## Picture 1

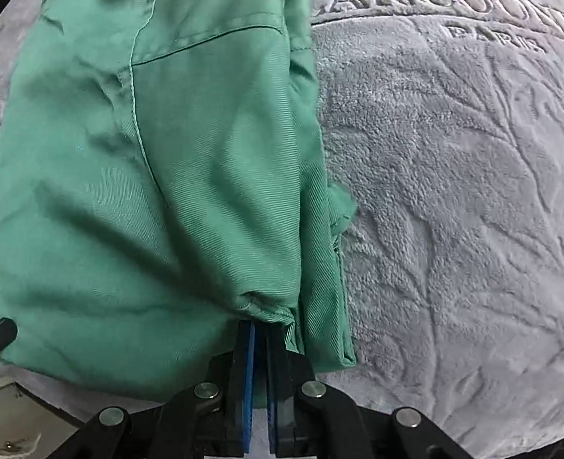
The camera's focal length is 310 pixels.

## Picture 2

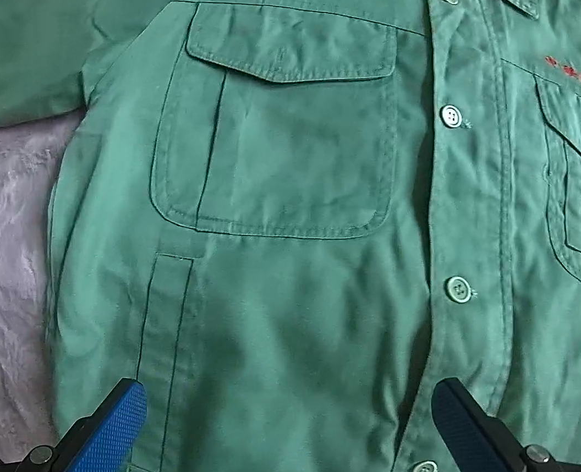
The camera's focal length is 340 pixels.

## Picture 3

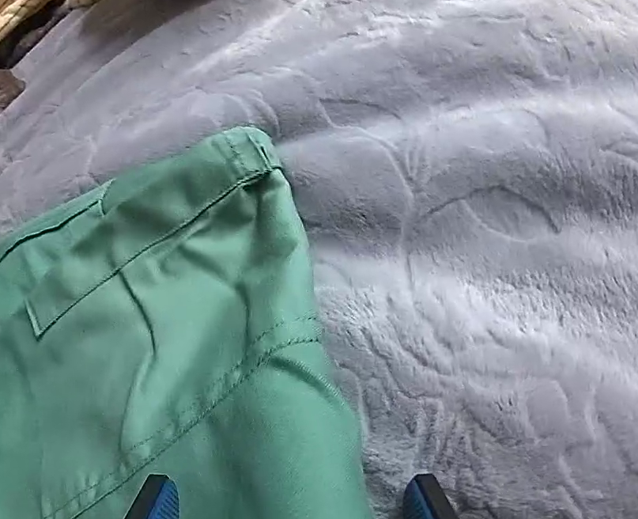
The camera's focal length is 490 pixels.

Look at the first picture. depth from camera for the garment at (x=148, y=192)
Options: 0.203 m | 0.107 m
0.107 m
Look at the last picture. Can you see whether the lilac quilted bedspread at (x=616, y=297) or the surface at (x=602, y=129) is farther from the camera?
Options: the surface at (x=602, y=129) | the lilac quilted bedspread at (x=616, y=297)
the surface at (x=602, y=129)
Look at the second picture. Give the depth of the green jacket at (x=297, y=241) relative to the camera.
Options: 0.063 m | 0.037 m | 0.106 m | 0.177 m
0.177 m
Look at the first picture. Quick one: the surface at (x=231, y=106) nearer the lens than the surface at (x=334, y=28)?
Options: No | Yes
Yes
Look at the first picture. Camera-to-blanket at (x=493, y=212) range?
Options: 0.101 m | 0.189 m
0.101 m
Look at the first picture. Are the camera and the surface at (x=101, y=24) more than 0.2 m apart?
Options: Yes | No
No
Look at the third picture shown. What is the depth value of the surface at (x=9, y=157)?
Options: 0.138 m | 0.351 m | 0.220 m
0.351 m
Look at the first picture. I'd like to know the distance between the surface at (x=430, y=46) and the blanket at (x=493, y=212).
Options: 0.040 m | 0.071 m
0.071 m
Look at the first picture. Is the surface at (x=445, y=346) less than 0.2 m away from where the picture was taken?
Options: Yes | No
Yes
